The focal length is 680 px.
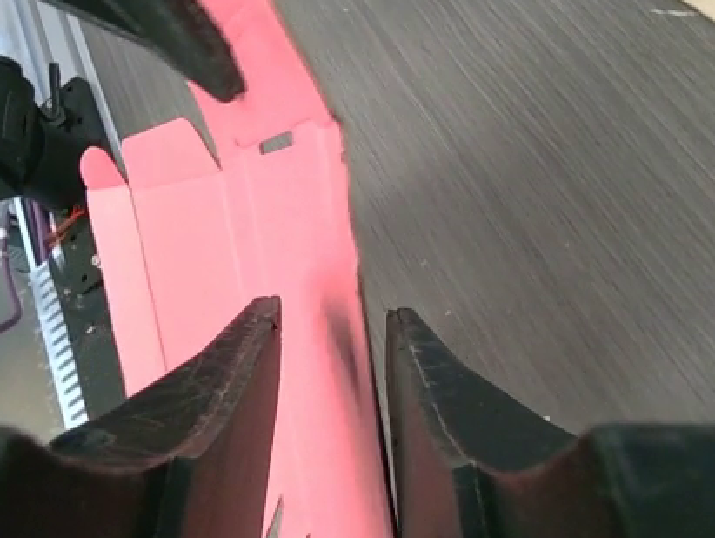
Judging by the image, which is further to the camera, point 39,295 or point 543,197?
point 39,295

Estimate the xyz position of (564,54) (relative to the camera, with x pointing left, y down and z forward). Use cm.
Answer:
(-12.4, -12.9, 40.4)

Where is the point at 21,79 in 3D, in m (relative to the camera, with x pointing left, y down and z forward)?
(0.240, -0.135, 0.472)

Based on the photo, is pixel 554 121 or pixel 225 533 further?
pixel 554 121

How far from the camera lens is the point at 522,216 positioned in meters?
0.40

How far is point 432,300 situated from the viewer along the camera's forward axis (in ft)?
1.34

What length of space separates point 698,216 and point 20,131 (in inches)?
17.01

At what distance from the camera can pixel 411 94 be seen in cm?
44.6

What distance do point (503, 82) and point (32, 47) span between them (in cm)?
48.0

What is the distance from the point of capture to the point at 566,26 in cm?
40.7

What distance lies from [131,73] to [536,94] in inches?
13.85

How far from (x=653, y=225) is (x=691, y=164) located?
1.50 inches

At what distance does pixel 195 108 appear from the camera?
53.0cm

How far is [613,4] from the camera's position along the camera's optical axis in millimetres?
396

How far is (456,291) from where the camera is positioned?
40.4 centimetres

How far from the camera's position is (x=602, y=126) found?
15.17 inches

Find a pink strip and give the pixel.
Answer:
(254, 215)

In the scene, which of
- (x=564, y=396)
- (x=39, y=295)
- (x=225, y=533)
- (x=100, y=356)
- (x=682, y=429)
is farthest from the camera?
(x=39, y=295)
